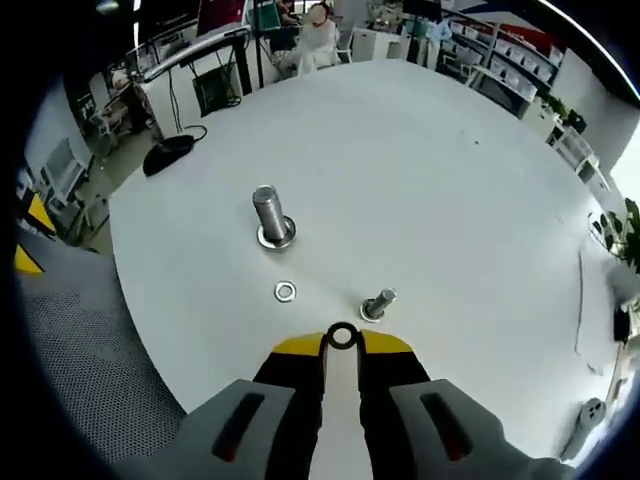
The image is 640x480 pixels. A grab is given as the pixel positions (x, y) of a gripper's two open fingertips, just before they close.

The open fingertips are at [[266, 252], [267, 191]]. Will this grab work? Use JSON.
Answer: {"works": true}

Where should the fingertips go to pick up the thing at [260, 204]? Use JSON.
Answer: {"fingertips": [[249, 230], [296, 211]]}

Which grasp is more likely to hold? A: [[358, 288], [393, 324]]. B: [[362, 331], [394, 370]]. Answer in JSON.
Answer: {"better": "A", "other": "misses"}

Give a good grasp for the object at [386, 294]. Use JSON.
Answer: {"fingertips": [[346, 327], [407, 287]]}

